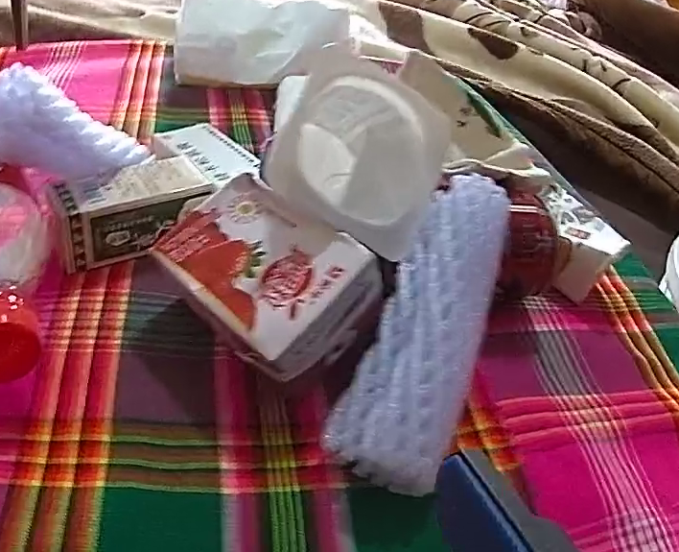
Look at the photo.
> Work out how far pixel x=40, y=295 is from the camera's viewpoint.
Depth: 8.7 in.
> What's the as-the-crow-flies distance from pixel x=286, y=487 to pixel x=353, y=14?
My estimate is 33.4 in.
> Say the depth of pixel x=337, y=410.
Roughly 7.4 in from the viewpoint.
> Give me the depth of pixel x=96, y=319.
Somewhere near 8.6 in.
